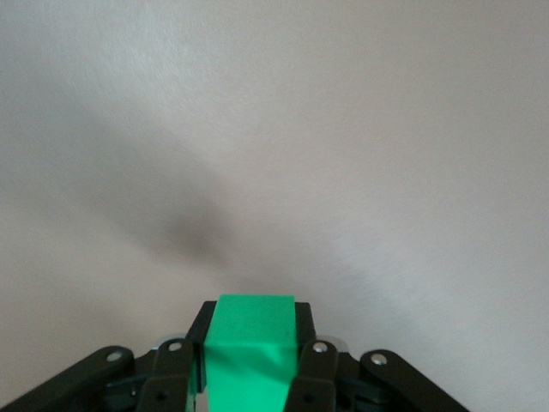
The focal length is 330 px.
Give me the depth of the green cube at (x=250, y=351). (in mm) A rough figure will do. 121
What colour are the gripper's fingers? Mostly black
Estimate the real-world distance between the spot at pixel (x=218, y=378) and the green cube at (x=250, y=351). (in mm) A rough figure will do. 17
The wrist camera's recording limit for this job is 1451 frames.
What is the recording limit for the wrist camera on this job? The recording limit is 1451 frames.
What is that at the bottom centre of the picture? It is a green block held between the gripper's fingers.
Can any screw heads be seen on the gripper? Yes, there are silvery screw heads on the gripper's fingers.
